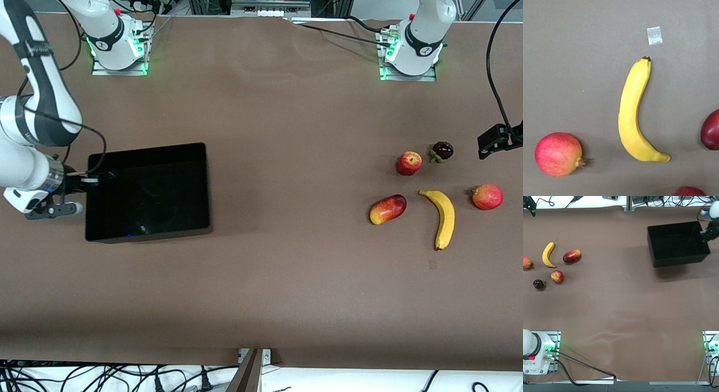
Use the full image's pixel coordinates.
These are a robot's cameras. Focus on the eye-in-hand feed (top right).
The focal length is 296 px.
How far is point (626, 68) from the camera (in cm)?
52.7
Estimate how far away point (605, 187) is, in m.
0.559
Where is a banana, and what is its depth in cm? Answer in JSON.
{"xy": [635, 112], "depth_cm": 50.9}
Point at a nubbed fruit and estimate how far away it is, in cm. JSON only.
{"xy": [559, 155], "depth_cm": 48.5}
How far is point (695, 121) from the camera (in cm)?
53.5
